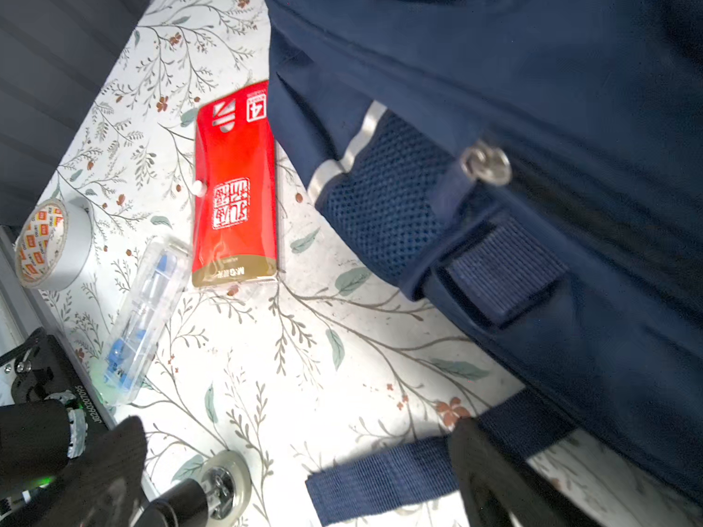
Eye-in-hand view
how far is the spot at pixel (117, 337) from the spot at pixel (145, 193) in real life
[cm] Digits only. 13.2
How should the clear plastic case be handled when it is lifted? Gently, by its sides, without squeezing.
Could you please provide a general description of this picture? The picture shows a navy fabric bag with a mesh pocket and a strap, beside a red packet, a clear plastic case and a roll of tape, with dark gripper fingers at the lower edge.
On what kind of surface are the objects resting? They are resting on a white surface printed with leafy branches and small flowers.
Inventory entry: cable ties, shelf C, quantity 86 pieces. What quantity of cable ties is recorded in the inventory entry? The recorded quantity is 86 pieces.
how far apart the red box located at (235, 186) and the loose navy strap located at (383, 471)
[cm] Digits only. 20.8
